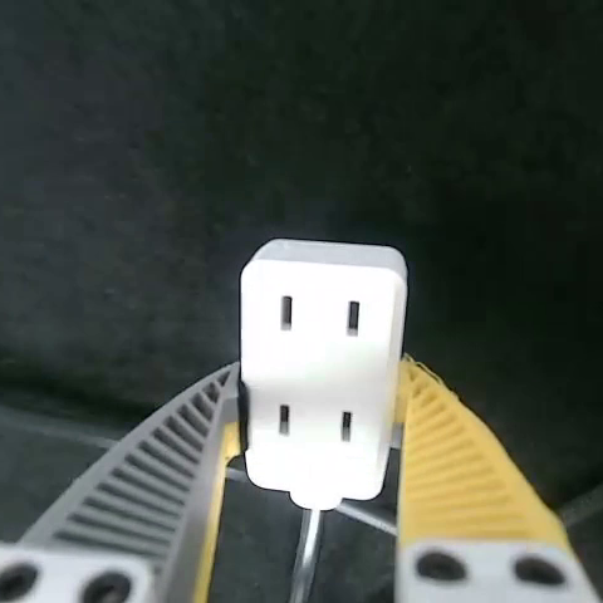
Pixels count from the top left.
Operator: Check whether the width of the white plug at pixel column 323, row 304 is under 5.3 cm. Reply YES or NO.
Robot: YES
